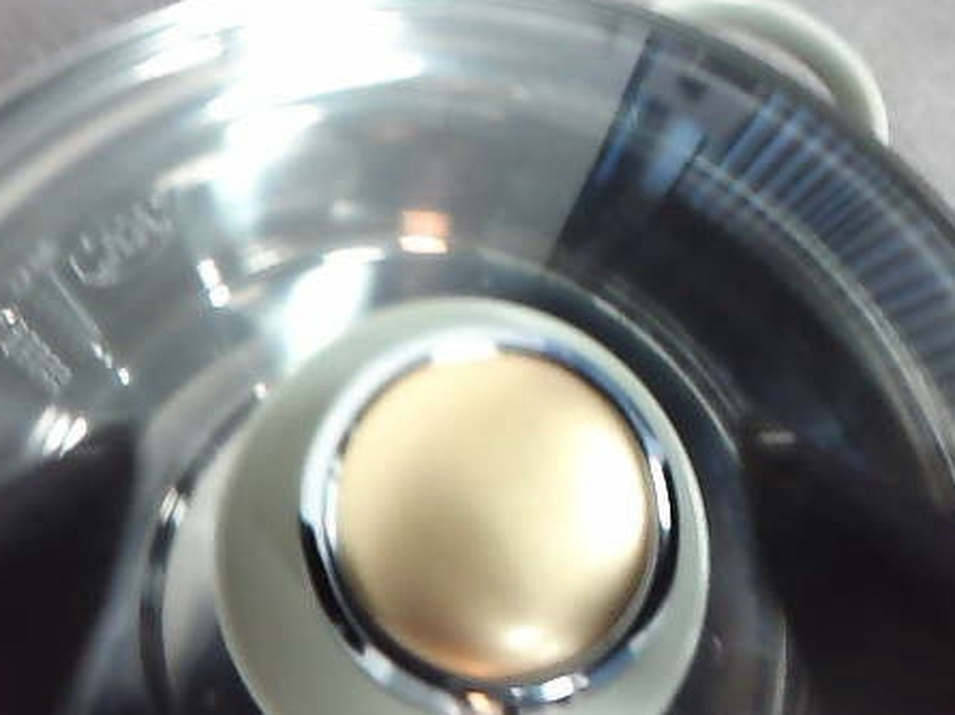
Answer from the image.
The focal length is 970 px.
How should I move, left or right, to get my gripper in line with the lid located at (189,232)? -> left
How far should I advance the hand so its fingertips are level with the lid located at (189,232) (inches)? Just the number. -> 3.7
